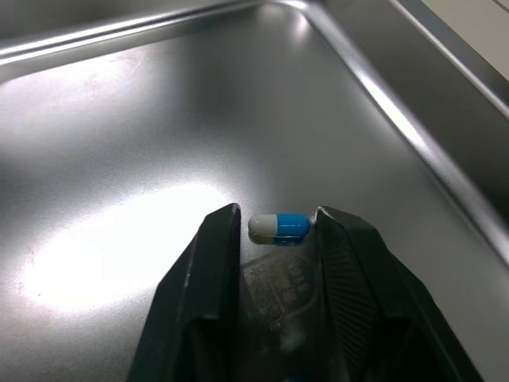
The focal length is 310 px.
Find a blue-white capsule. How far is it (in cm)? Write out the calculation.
Location: (281, 224)
Endpoints: (248, 225), (309, 225)
Size in pixels = 309 - 248 = 61 px
True size ≈ 2.0 cm
Depth = focal length × true size / size in pixels = 310 × 2.0 / 61 = 10.2 cm
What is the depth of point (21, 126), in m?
0.112
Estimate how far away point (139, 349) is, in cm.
5.4
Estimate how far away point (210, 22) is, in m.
0.143
